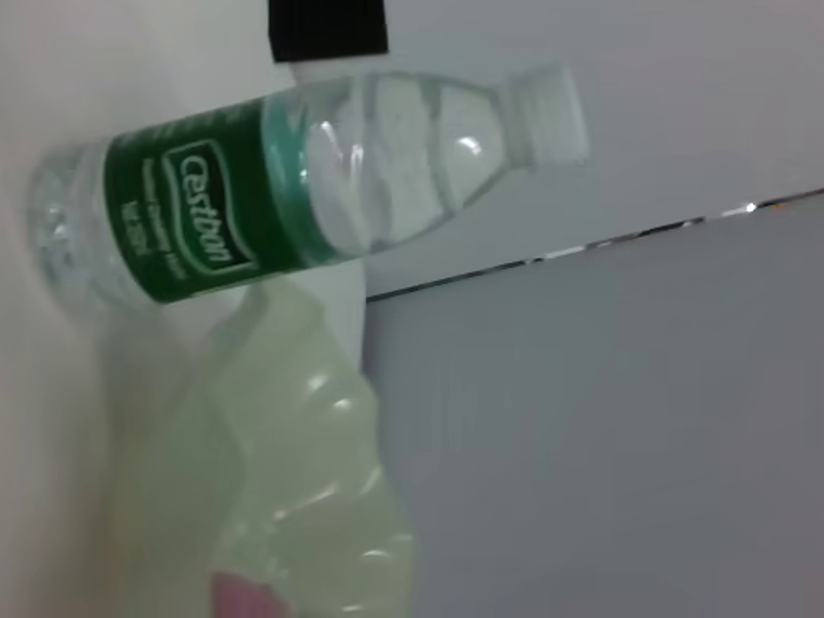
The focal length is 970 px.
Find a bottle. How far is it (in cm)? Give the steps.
Position in the image: (321, 173)
Opposite edges: (33, 245), (581, 109)
Size in pixels = sqrt((581 - 33)^2 + (245 - 109)^2) = 565 px
Real size: about 17.5 cm
Depth = focal length * real size / size in pixels = 970 * 17.5 / 565 = 30.0 cm
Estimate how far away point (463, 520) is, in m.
0.584
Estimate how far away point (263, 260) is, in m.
0.308
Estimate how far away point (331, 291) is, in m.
0.696
